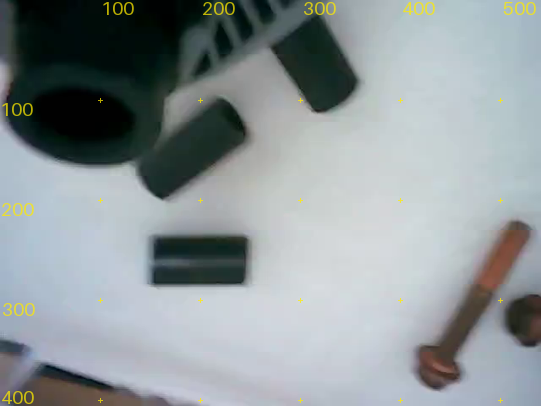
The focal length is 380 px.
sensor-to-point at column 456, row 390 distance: 0.216 meters
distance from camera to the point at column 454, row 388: 0.216 meters
